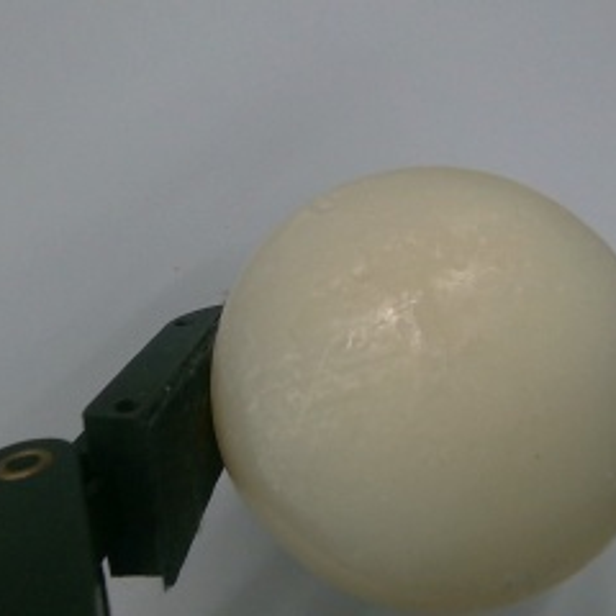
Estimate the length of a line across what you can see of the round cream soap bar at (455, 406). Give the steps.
Actual size ≈ 6.0 cm
Opposite edges: (278, 229), (599, 550)
Size in pixels = √((599 - 278)² + (550 - 229)²) = 454 px
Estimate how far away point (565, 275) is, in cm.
7.3
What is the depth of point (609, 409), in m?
0.069
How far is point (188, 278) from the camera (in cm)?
15.2
